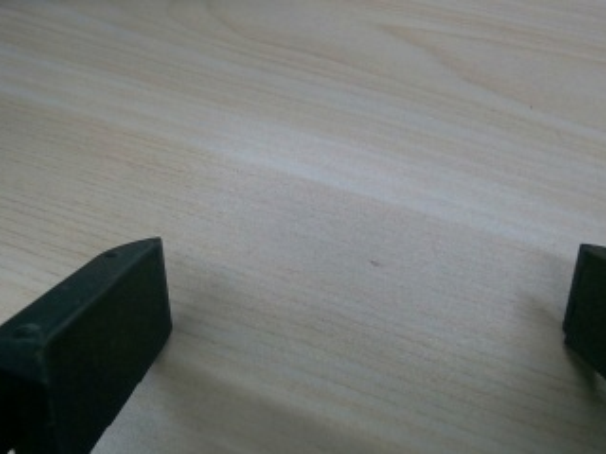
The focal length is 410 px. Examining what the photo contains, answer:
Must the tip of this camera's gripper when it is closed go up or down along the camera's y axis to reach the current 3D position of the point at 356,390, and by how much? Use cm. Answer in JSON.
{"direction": "down", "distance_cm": 2.2}

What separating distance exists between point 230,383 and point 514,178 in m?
0.073

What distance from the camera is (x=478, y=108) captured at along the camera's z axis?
100mm

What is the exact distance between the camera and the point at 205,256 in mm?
84

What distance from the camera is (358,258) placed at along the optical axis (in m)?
0.082

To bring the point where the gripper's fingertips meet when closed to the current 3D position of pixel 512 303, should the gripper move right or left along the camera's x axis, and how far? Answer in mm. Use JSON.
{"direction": "right", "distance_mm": 24}

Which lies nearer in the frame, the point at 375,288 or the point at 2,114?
the point at 375,288

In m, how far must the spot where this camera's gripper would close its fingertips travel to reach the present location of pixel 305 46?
0.058

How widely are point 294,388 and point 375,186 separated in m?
0.045

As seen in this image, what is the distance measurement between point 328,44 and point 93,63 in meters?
0.063

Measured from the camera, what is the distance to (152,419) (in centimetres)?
6.5

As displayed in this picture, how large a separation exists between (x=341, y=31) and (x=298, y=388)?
95mm

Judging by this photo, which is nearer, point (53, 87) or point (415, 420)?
point (415, 420)

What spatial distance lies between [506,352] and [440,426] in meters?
0.018

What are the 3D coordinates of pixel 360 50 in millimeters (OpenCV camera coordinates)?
(16, -48, 111)

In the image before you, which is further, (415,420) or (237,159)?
(237,159)

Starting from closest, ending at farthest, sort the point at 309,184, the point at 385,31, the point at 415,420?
the point at 415,420
the point at 309,184
the point at 385,31

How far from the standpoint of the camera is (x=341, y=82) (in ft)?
0.346

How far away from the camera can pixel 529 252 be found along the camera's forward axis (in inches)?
3.18

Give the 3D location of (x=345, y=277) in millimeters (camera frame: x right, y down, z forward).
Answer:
(8, 10, 80)

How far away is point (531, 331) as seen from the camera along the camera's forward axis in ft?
0.241

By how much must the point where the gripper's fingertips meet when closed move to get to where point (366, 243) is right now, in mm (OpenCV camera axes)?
(-2, -3, -28)

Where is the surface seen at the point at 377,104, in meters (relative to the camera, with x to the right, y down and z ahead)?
(0.019, -0.030, 0.101)

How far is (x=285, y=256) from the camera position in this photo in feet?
0.272

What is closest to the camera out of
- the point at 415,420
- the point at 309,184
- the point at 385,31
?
the point at 415,420

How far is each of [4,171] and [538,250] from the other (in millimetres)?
117

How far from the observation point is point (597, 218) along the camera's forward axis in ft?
0.275
